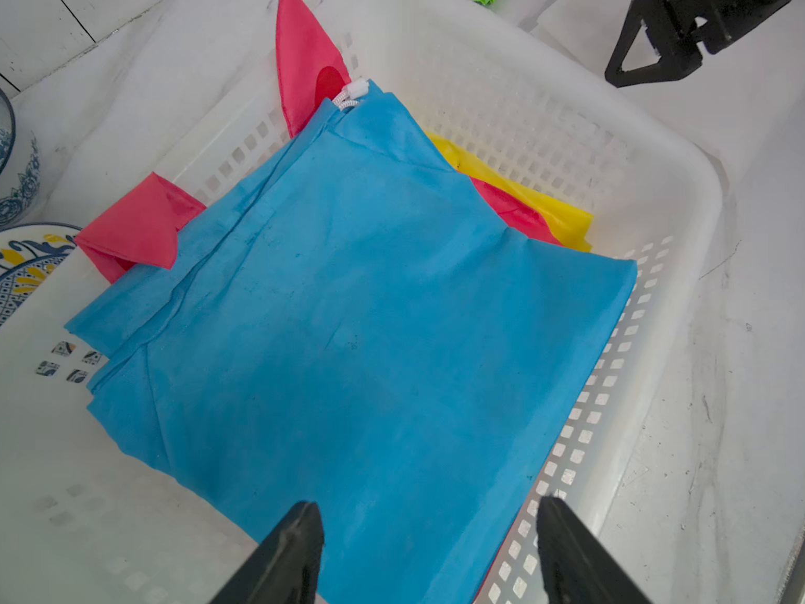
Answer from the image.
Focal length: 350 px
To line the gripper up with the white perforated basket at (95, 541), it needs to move 14 cm left.
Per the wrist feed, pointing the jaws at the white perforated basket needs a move down.
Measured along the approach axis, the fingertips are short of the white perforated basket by 3 cm.
